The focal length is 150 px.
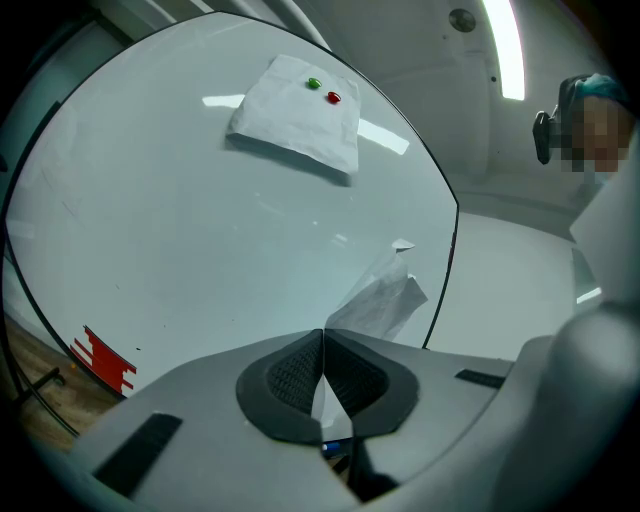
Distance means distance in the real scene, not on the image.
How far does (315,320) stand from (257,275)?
0.103 metres

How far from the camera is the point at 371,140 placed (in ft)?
0.863

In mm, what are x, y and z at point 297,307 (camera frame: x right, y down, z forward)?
(-32, 70, 195)

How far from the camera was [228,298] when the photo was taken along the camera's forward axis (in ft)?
0.518

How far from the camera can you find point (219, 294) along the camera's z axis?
153 millimetres

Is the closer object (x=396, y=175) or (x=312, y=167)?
(x=312, y=167)

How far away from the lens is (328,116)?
0.217 m

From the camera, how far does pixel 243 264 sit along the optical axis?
16.7 cm

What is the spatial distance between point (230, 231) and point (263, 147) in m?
0.124

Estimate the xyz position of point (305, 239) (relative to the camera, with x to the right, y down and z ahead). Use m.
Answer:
(-0.021, -0.021, 0.201)

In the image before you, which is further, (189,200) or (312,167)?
(312,167)

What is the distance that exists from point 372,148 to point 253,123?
0.227 metres

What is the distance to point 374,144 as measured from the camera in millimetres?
266

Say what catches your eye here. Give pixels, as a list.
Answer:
- ceiling tube light [506, 45]

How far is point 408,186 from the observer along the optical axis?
1.021ft

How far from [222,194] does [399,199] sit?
0.321 metres

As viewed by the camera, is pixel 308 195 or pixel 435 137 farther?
pixel 435 137

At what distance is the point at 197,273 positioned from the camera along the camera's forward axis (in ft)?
0.469
